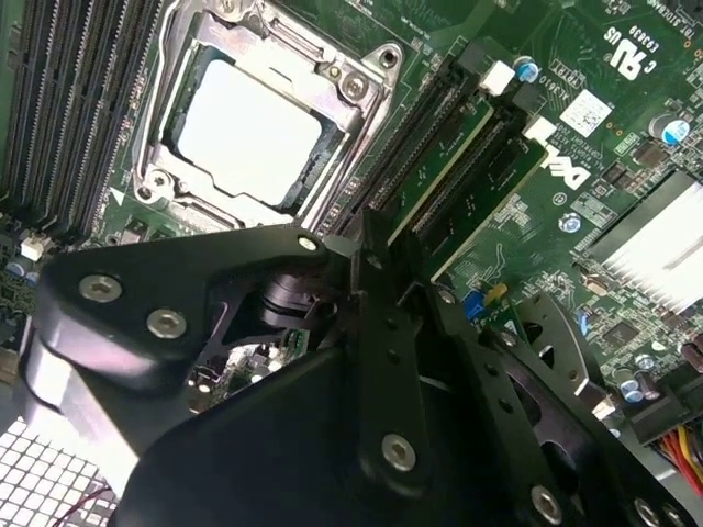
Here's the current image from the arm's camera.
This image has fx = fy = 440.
[INFO] the spot at pixel (324, 201) depth value (cm): 17
[INFO] farther of the spot at pixel (421, 73) and the spot at pixel (452, 400): spot at pixel (421, 73)
[INFO] closer to camera (the processor lid seen at (249, 132) vs the spot at pixel (253, 423)): spot at pixel (253, 423)
[INFO] depth of the spot at pixel (265, 45) (cm): 14
